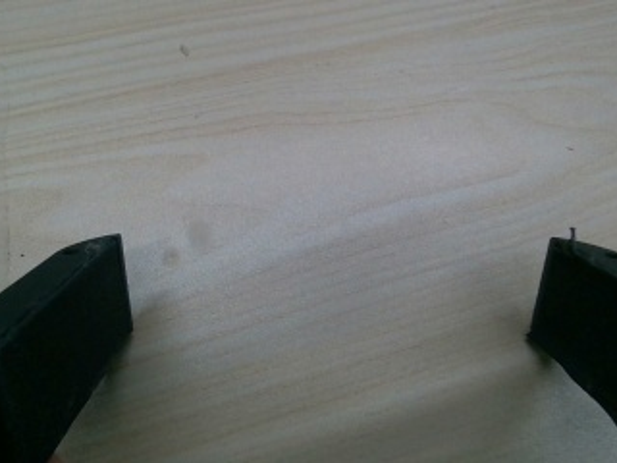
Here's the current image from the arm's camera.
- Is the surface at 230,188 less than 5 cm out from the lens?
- No
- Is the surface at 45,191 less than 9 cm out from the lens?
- No
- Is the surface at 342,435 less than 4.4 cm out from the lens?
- No
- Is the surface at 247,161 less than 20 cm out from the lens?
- Yes
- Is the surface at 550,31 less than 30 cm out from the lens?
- Yes
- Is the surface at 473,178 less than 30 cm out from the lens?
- Yes
